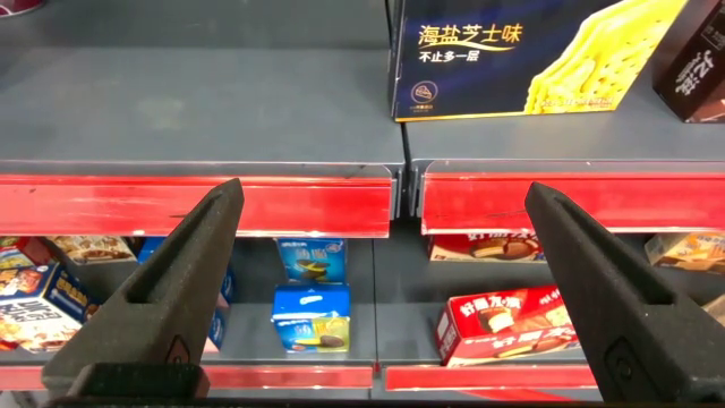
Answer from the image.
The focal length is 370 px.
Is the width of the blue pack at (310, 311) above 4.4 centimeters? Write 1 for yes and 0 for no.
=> 1
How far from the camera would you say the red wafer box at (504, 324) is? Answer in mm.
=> Roughly 463 millimeters.
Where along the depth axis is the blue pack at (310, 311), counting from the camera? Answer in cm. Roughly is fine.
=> Roughly 46 centimeters.
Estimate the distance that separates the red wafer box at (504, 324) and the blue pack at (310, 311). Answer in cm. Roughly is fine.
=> Roughly 24 centimeters.
